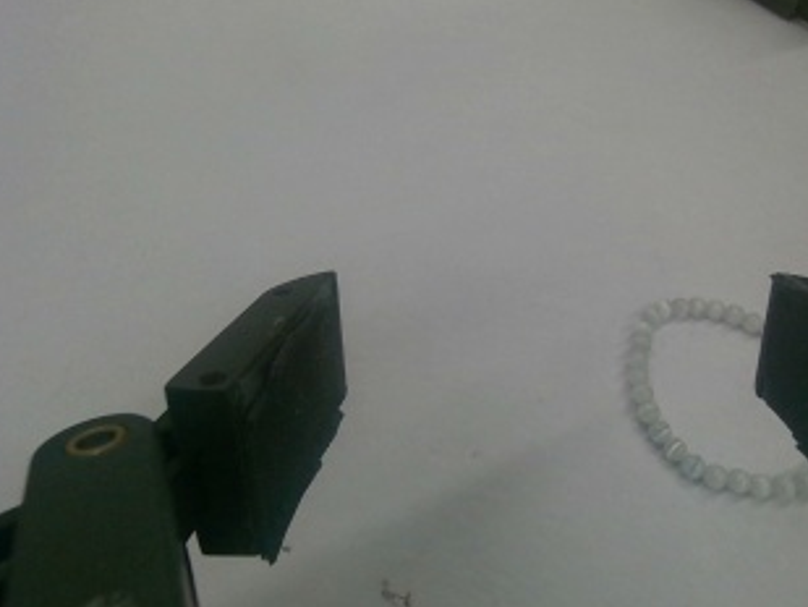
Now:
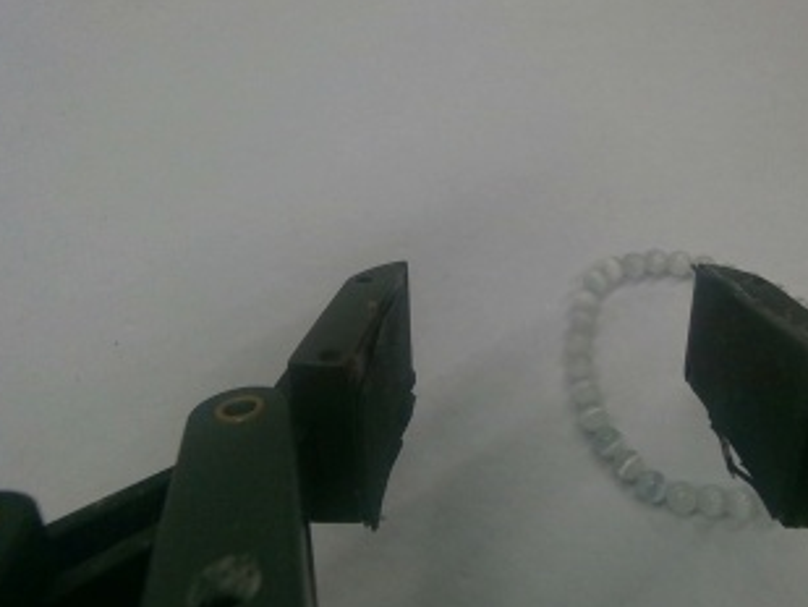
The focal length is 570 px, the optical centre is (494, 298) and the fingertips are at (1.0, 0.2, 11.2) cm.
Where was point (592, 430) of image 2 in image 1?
[647, 423]
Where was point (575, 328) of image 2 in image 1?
[634, 348]
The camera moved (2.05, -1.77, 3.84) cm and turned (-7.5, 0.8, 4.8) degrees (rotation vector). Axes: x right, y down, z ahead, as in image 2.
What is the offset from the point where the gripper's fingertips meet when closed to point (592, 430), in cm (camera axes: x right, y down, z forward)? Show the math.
Same point in image 1: (647, 423)
Lens distortion: small
With the camera's turn undone = (647, 423) rotated by (7.5, -0.8, -4.8) degrees = (642, 334)
Parallax in y = 334 - 430 = -96 px
Pixels from centre = 334 - 298 = 36 px
Depth = (focal length * move down - pixels from centre * move ahead) / parallax = (570 * (-1.77) - 36 * 3.84) / (-96) = (-1008.9 - 138.24) / (-96) = -1147.14 / (-96) = 11.9 cm
Right of the camera = (x - centre x) * depth / focal length = (592 - 494) * 11.9 / 570 = 2.0 cm
Down from the camera = (y - centre y) * depth / focal length = (430 - 298) * 11.9 / 570 = 2.8 cm
Offset = (right, down, depth) - fingertips = (2.0, 2.8, 11.9) - (1.0, 0.2, 11.2) = (1.0, 2.6, 0.7) cm
Between the fingers? no
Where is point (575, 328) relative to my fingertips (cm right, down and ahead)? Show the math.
Same point in image 1: (634, 348)
Lens distortion: small
With the camera's turn undone = (634, 348) rotated by (7.5, -0.8, -4.8) degrees = (626, 262)
Parallax in y = 262 - 328 = -66 px
Pixels from centre = 262 - 298 = -36 px
Depth = (focal length * move down - pixels from centre * move ahead) / parallax = (570 * (-1.77) - (-36) * 3.84) / (-66) = (-1008.9 - (-138.24)) / (-66) = -870.66 / (-66) = 13.2 cm
Right of the camera = (x - centre x) * depth / focal length = (575 - 494) * 13.2 / 570 = 1.9 cm
Down from the camera = (y - centre y) * depth / focal length = (328 - 298) * 13.2 / 570 = 0.7 cm
Offset = (right, down, depth) - fingertips = (1.9, 0.7, 13.2) - (1.0, 0.2, 11.2) = (0.9, 0.5, 2.0) cm
Between the fingers? no
